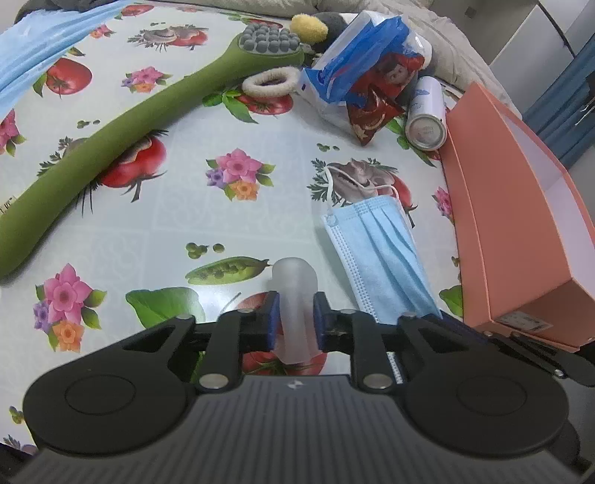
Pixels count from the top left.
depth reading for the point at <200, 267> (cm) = 18
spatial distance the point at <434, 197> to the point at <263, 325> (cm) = 28
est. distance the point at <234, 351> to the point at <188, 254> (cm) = 12
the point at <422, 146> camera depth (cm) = 35
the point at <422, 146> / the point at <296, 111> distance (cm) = 18
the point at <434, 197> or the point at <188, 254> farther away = point at <434, 197>
